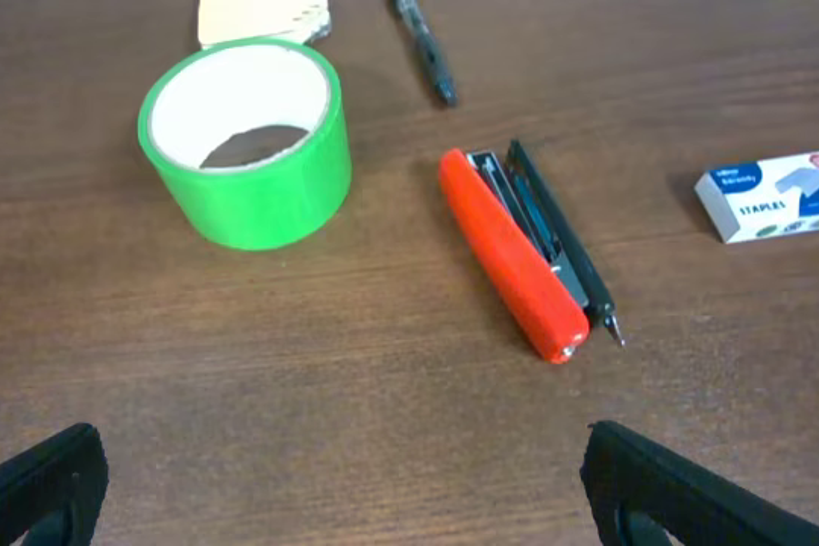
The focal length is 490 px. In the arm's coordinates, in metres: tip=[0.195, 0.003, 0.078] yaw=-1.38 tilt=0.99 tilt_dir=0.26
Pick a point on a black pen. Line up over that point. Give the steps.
Black pen: pixel (426, 44)
Where the gripper would land: (375, 499)
Gap right in the image ≈ 0.033 m
Gap up in the image ≈ 0.241 m
Image right, in the arm's axes = (cos(yaw), sin(yaw)) = (cos(-1.38), sin(-1.38)) = (0.190, -0.982)
Image up, in the arm's axes = (-sin(yaw), cos(yaw)) = (0.982, 0.190)
Move = gap right × image right + gap up × image up = 0.033 × (0.190, -0.982) + 0.241 × (0.982, 0.190) = (0.243, 0.013) m
Target = tip + move = (0.195, 0.003) + (0.243, 0.013) = (0.438, 0.016) m
Distance to move = √(0.243² + 0.013²) = 0.243 m
Lined up to begin with (within 0.02 m)? 0.243 ≥ 0.02, so no
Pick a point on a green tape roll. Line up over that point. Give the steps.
Green tape roll: pixel (251, 84)
Where the gripper would land: (375, 499)
Gap right in the image ≈ -0.059 m
Gap up in the image ≈ 0.187 m
Image right, in the arm's axes = (cos(yaw), sin(yaw)) = (cos(-1.38), sin(-1.38)) = (0.190, -0.982)
Image up, in the arm's axes = (-sin(yaw), cos(yaw)) = (0.982, 0.190)
Move = gap right × image right + gap up × image up = -0.059 × (0.190, -0.982) + 0.187 × (0.982, 0.190) = (0.172, 0.093) m
Target = tip + move = (0.195, 0.003) + (0.172, 0.093) = (0.367, 0.096) m
Distance to move = √(0.172² + 0.093²) = 0.196 m
Lined up to begin with (within 0.02 m)? 0.196 ≥ 0.02, so no
